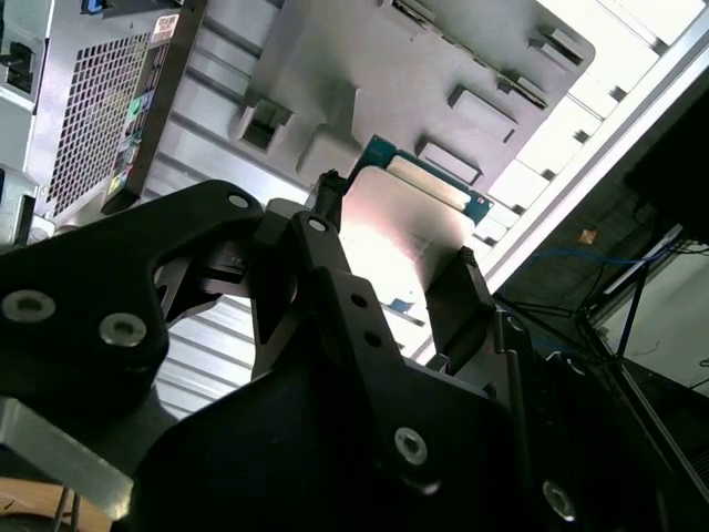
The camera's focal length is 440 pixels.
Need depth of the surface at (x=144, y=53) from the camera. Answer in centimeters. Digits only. 27.9
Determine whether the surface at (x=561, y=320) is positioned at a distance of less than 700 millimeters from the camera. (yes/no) No.
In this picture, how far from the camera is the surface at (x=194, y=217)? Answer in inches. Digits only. 3.8
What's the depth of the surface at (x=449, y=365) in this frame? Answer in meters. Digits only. 0.131
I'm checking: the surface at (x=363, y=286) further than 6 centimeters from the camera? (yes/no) Yes.
